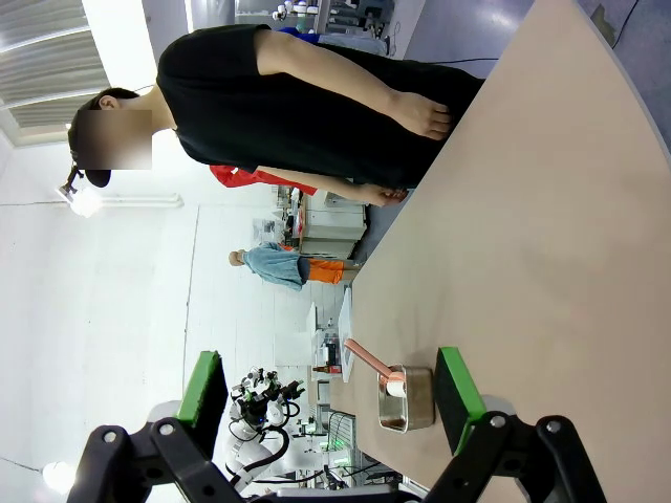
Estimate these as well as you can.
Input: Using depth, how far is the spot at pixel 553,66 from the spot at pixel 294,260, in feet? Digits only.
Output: 13.6
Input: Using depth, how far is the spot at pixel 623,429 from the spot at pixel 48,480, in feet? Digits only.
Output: 16.0
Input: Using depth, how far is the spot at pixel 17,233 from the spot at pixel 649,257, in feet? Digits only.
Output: 19.3
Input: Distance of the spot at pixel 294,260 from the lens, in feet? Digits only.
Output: 14.5
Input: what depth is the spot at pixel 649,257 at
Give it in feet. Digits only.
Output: 0.8
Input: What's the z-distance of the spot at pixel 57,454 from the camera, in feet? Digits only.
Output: 10.7
